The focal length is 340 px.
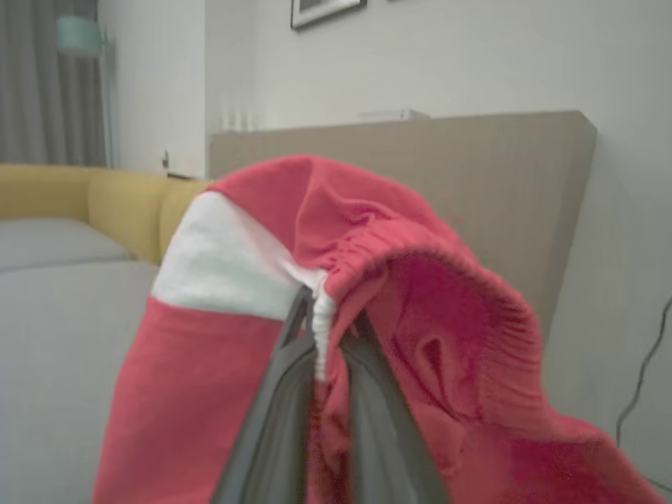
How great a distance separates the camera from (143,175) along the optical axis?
1655mm

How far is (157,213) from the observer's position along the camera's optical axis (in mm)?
1404

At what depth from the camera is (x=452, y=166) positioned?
85.8cm

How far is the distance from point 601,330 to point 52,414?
46.13 inches

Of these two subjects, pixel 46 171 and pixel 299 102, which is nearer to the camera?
pixel 299 102

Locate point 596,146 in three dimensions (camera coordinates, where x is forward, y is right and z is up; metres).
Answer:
(0.844, 0.636, 0.257)

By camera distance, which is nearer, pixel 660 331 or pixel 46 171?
pixel 660 331

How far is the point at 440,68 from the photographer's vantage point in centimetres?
109.0

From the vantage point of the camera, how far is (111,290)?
0.950 meters

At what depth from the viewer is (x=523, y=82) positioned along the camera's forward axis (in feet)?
3.072

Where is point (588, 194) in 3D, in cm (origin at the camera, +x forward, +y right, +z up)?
(86.6, 63.3, 14.3)

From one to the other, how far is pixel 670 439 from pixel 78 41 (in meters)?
3.576

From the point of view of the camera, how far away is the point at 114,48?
2478 millimetres

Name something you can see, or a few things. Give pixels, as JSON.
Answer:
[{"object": "white panel", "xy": [220, 270]}, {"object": "red garment", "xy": [437, 315]}]

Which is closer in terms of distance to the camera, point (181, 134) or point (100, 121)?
point (181, 134)

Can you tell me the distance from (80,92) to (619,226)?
3631mm

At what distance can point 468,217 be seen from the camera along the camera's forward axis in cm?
84.2

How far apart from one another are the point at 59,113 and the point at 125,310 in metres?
2.825
